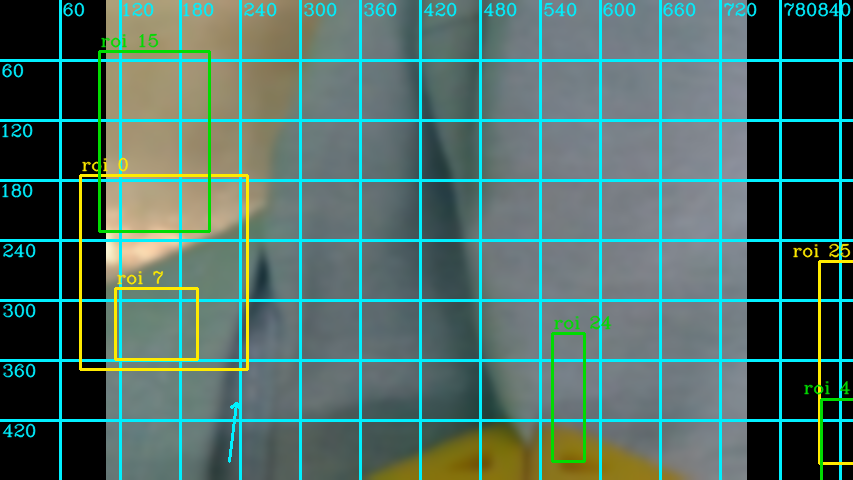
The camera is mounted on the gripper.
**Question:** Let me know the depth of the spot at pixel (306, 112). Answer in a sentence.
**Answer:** Relative to the camera, the spot at pixel (306, 112) sits at a depth of 102 millimeters.

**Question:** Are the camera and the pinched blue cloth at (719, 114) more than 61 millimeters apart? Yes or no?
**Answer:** Yes

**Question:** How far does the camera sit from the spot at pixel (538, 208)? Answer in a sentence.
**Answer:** The distance from the camera to the spot at pixel (538, 208) comes out to 99 millimeters.

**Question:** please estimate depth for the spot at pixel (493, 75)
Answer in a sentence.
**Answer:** From where the picture was taken, the spot at pixel (493, 75) is about 100 millimeters away.

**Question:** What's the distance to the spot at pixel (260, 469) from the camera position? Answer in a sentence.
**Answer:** The spot at pixel (260, 469) appears at a camera distance of 99 millimeters.

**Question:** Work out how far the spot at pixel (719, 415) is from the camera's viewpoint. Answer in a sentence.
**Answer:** The photo places the spot at pixel (719, 415) at a depth of 99 millimeters.

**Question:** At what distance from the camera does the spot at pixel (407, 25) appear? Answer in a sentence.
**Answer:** From the lens, the spot at pixel (407, 25) is about 106 millimeters away.

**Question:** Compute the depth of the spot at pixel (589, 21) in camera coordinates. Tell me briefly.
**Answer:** The depth of the spot at pixel (589, 21) is 100 millimeters.

